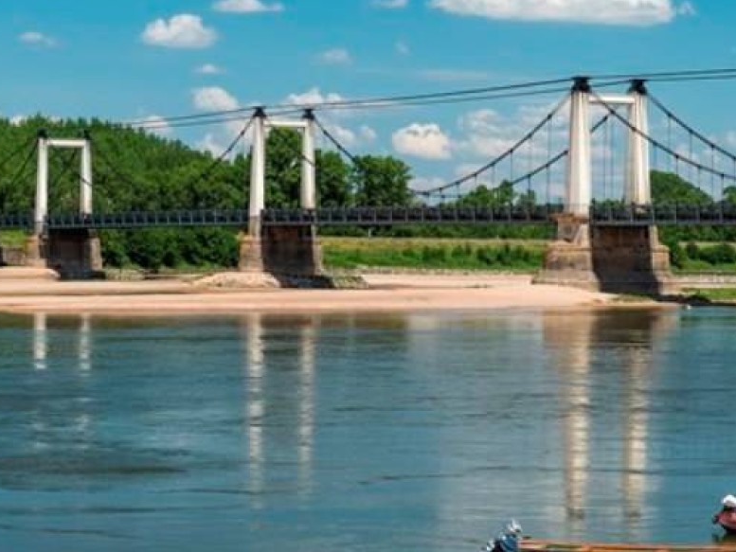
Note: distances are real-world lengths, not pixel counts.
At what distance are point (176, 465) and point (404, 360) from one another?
26.4 meters

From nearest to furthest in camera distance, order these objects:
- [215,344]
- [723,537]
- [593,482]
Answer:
[723,537]
[593,482]
[215,344]

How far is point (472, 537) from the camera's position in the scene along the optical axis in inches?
1208

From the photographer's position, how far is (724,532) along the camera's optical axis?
99.9ft

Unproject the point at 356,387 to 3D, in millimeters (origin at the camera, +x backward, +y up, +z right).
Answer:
(-54798, -2539, -257)

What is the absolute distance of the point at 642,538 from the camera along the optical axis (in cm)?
3018

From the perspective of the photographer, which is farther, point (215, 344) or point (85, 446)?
point (215, 344)

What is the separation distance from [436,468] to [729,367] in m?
25.3

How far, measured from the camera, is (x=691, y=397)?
5203cm

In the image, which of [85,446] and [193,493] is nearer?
[193,493]

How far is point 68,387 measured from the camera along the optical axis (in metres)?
54.0

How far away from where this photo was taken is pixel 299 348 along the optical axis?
70.5 metres

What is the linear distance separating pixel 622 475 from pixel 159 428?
431 inches

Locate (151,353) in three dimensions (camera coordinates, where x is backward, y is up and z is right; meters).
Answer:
(-66.94, -2.15, -5.98)

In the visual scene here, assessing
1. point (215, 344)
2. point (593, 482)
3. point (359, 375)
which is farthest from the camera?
point (215, 344)

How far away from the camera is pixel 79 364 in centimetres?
6203

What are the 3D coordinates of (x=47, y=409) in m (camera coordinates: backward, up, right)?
(-48.47, -2.67, -6.38)

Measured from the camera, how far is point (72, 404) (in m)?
49.6

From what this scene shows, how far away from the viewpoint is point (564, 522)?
31.7 meters

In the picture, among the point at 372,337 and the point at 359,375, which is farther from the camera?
the point at 372,337

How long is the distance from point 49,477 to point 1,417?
9.84m

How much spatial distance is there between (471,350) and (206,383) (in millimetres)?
15625

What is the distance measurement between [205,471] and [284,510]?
191 inches
